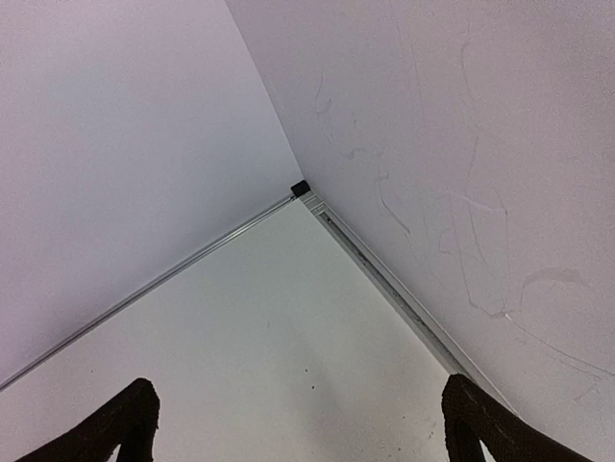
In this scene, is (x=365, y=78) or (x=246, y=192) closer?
(x=365, y=78)

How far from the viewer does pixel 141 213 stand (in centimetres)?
52.4

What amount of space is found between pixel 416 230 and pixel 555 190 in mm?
170

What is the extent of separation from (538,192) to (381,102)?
0.137 meters

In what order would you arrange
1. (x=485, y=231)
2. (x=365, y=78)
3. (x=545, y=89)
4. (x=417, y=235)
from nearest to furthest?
(x=545, y=89), (x=485, y=231), (x=365, y=78), (x=417, y=235)

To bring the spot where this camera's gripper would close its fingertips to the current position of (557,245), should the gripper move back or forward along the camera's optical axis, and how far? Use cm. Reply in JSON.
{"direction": "forward", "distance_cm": 3.7}

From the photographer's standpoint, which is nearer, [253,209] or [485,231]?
[485,231]

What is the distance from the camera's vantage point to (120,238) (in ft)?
1.737

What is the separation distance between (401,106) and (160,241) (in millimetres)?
494

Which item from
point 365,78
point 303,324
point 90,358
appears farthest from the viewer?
point 90,358

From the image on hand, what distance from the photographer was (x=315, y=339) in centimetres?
37.6

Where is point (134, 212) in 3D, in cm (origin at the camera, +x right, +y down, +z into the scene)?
(-28.4, -3.4, 51.7)

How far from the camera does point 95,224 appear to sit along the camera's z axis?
495mm

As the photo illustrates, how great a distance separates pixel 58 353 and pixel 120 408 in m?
0.663

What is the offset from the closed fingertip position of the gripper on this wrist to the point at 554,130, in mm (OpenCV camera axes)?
(102, -93, 9)

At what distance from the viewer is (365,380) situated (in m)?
0.319

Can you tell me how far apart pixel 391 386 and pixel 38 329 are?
0.699 m

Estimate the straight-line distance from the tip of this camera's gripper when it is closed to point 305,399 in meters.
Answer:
0.266

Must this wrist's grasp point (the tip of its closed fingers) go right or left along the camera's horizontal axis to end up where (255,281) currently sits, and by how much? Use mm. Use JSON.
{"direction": "left", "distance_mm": 68}

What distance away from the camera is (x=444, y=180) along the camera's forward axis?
20.7cm

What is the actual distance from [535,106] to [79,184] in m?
0.569

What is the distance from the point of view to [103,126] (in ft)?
1.385

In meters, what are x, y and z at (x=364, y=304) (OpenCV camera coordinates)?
(0.077, 0.087, 0.386)

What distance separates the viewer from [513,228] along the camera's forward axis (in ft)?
0.530

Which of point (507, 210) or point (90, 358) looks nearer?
point (507, 210)

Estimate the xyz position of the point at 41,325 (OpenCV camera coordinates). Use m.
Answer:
(-0.552, 0.200, 0.538)

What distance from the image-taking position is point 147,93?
42.7 centimetres
